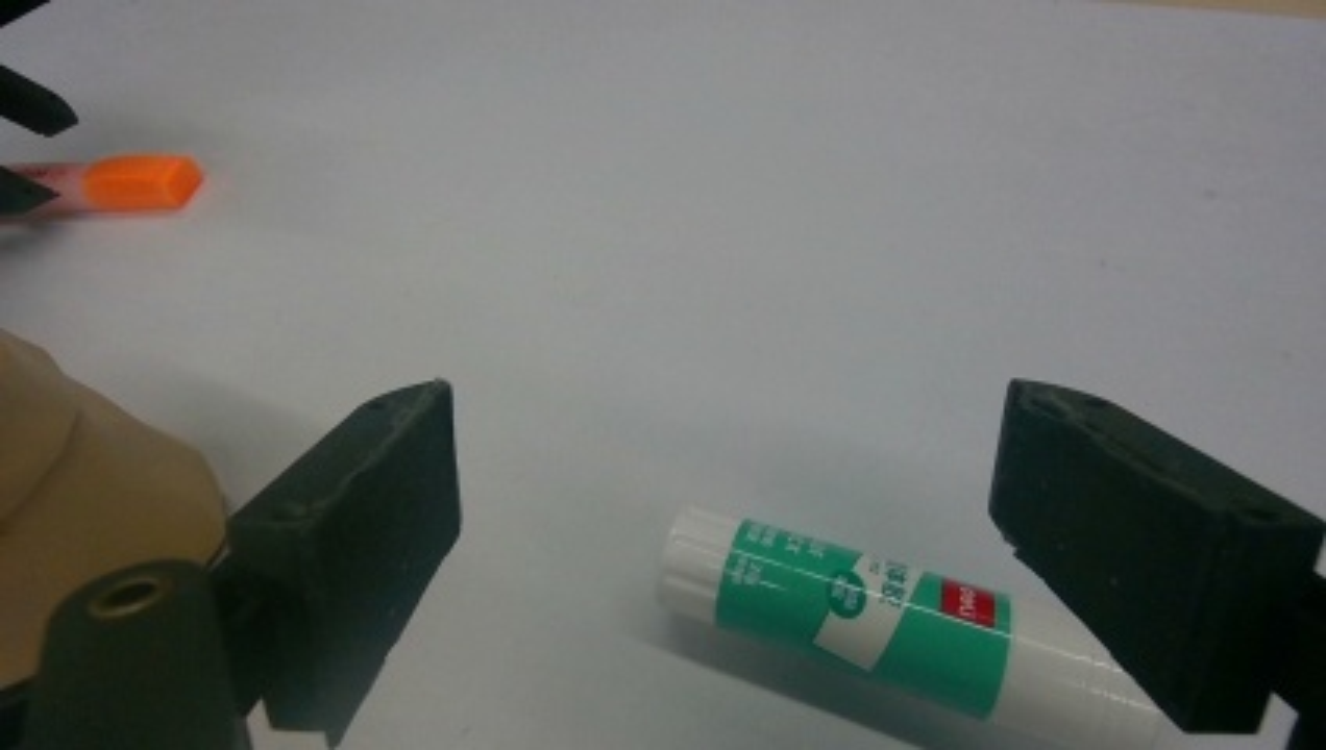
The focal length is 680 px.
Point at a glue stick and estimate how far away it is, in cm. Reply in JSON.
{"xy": [986, 651], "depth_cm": 12.8}
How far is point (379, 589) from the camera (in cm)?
7.5
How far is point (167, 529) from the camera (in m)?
0.169
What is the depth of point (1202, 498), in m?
0.065
